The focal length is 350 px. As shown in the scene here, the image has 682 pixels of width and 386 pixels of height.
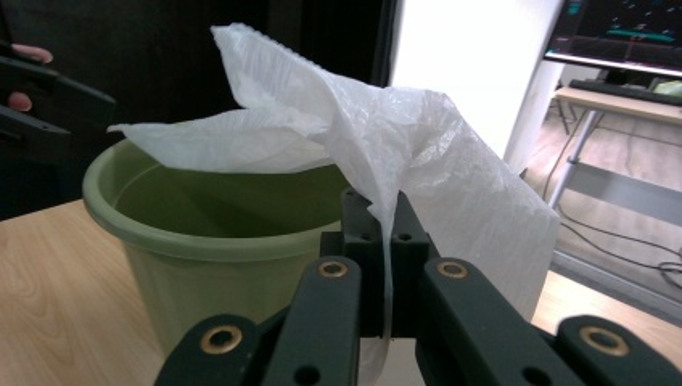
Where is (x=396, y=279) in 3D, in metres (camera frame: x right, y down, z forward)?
(0.013, 0.020, 0.082)

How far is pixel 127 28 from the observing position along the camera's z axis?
3.638ft

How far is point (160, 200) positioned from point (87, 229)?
268 millimetres

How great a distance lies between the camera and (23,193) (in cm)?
109.3

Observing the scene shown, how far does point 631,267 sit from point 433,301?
2.04 metres

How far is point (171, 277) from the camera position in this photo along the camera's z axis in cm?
20.3

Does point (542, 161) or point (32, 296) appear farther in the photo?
point (542, 161)

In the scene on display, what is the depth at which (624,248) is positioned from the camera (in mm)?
1733

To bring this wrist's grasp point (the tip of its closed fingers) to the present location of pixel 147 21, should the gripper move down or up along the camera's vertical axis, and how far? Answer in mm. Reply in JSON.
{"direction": "up", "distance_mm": 577}

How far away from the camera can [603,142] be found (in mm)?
2877

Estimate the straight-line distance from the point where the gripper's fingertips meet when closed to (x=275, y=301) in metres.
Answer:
0.13

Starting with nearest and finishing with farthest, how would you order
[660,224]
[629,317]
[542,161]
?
1. [629,317]
2. [660,224]
3. [542,161]

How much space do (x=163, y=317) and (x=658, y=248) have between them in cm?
231.4

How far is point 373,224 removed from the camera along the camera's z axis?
0.09 m

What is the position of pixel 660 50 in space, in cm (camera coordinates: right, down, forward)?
(124.2, -55.4, 134.6)

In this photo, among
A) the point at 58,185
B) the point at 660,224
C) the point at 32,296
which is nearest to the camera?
the point at 32,296

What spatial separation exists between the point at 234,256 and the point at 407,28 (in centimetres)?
176.1

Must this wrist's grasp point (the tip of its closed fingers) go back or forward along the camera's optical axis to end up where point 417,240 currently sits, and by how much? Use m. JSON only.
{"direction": "back", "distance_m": 0.031}

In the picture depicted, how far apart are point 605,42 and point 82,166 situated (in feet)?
6.71

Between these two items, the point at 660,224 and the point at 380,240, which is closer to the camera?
the point at 380,240

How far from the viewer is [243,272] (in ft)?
0.64

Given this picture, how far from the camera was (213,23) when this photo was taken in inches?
51.83

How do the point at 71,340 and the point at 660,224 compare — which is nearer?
the point at 71,340

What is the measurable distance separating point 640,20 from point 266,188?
1.73 meters

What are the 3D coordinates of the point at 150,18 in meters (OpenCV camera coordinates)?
(-0.624, -0.580, 1.145)

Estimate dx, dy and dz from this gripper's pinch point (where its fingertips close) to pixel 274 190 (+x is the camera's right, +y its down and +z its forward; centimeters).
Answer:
(-7.2, -1.1, 22.7)

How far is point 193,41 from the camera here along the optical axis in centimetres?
128.9
